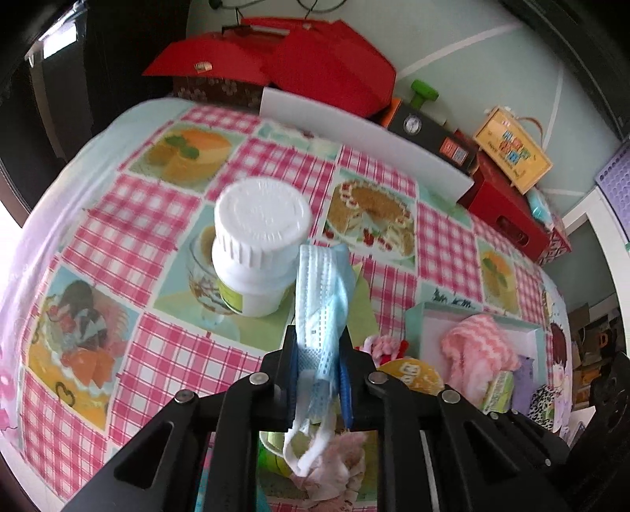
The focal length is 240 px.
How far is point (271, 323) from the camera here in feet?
0.63

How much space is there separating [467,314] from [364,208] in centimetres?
16.8

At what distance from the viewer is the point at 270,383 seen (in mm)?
76

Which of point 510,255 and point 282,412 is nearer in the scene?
point 282,412

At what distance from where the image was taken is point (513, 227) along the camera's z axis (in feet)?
1.39

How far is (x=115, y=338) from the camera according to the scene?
0.14m

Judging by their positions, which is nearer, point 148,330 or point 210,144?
point 148,330

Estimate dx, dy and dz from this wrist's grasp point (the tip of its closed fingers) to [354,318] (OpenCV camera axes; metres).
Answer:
(0.037, 0.007, 0.079)

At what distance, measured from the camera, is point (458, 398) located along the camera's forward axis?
6.2cm

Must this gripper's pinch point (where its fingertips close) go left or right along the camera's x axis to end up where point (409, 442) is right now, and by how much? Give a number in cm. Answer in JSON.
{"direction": "right", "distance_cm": 2.4}

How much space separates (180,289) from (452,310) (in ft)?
0.84

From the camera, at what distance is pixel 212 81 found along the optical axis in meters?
0.38

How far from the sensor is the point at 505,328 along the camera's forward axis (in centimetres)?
25.5

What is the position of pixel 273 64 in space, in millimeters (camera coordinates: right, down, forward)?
(-65, -330, 277)

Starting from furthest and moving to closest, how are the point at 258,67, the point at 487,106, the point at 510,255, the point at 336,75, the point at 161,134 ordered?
1. the point at 487,106
2. the point at 510,255
3. the point at 258,67
4. the point at 336,75
5. the point at 161,134

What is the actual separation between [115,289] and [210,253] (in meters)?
0.10

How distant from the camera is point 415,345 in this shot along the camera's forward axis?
0.19m

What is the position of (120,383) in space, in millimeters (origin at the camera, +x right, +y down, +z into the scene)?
(-153, 89, 129)

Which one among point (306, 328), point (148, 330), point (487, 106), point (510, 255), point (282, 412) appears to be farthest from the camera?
point (487, 106)

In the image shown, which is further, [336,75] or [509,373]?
[336,75]

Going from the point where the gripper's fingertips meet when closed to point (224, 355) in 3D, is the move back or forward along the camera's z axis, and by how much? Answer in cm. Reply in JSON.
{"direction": "forward", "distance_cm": 3.8}

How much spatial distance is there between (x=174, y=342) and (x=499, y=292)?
0.41 meters

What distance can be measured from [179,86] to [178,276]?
21.60 inches

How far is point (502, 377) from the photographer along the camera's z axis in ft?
0.56

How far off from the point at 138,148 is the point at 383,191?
32.9cm

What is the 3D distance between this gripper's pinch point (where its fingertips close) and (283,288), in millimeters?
34

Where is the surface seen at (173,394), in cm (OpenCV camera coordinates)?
(-10.6, 9.3, 14.4)
